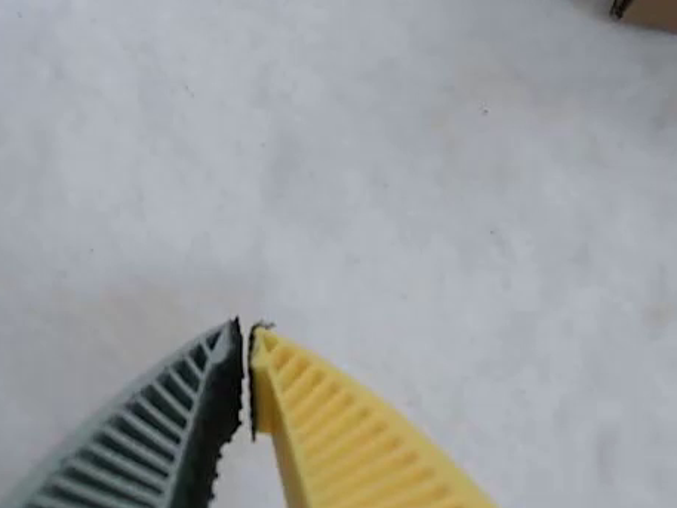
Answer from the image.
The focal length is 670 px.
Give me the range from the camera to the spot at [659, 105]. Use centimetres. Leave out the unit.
16.9
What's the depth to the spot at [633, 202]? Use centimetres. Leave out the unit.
16.3
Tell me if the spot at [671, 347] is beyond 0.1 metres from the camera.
yes
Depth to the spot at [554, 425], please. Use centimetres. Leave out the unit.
15.0
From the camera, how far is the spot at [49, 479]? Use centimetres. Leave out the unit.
8.7
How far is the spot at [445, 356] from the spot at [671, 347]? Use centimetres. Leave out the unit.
4.9
